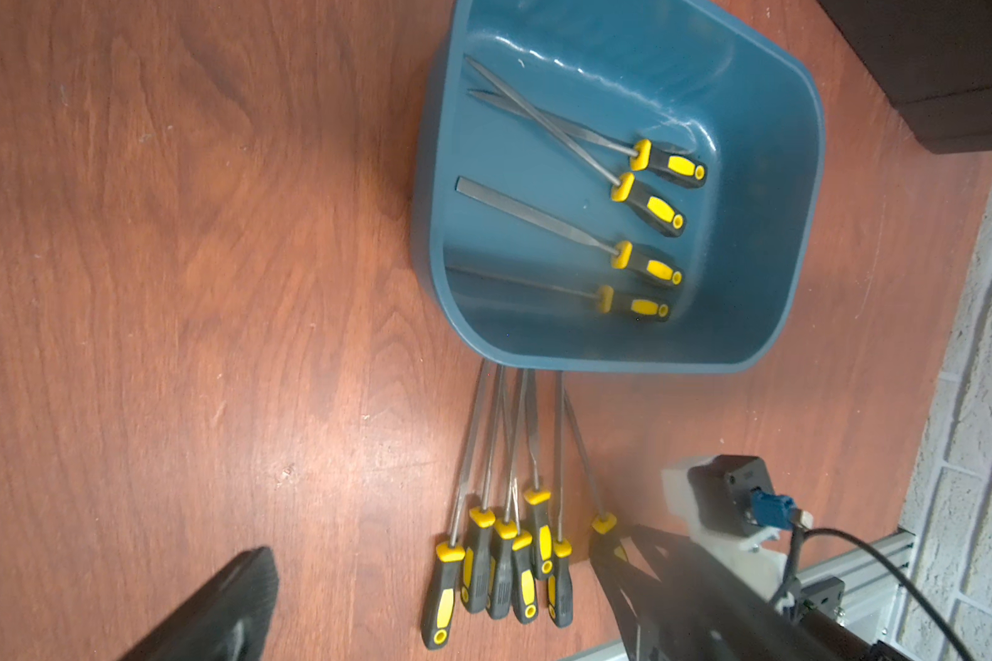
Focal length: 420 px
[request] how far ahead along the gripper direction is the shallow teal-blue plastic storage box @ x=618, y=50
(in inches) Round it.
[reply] 8 in or so.
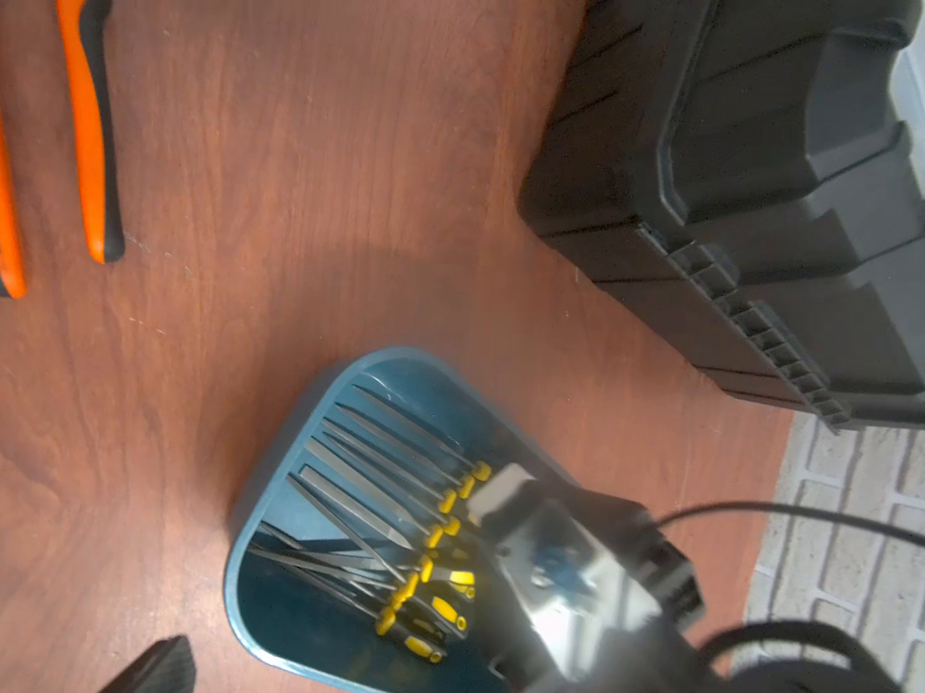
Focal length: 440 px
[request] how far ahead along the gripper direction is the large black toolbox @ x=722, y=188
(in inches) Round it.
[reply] 7 in or so.
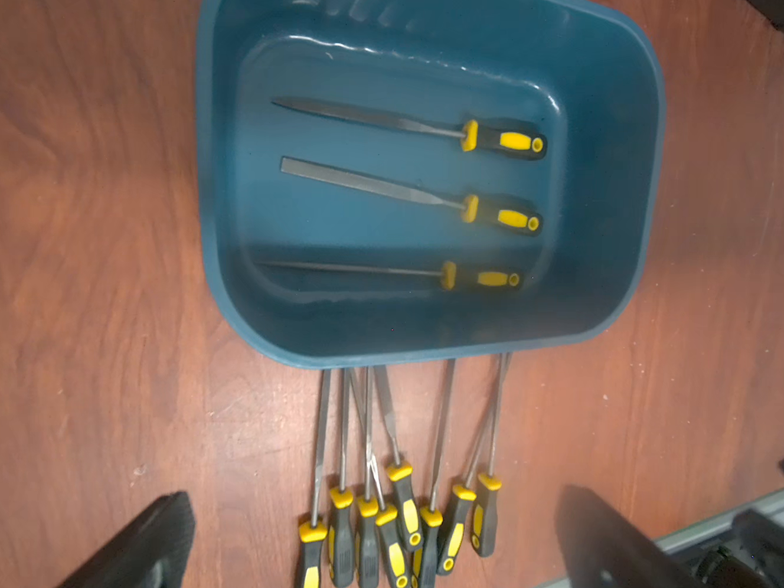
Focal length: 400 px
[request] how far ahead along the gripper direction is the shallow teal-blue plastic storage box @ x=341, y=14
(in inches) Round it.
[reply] 7 in or so.
